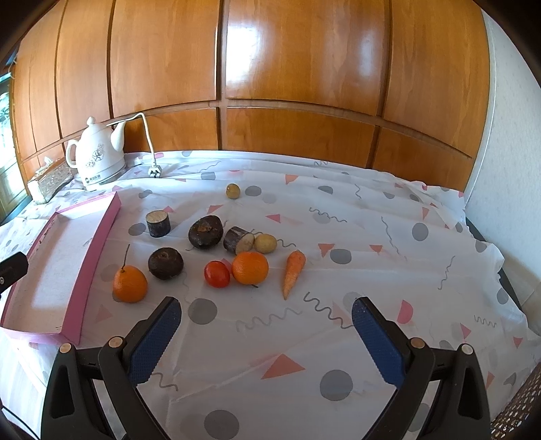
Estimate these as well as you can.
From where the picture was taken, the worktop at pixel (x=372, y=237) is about 304 mm away.
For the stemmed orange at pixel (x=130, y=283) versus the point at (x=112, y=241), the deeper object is the point at (x=112, y=241).
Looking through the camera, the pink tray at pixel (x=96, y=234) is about 227 mm away.
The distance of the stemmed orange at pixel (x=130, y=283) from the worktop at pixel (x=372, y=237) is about 339 mm.
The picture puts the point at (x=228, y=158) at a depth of 471 mm.
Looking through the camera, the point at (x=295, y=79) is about 366 mm away.
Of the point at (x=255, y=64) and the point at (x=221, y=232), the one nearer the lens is the point at (x=221, y=232).
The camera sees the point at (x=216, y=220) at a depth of 268 mm.
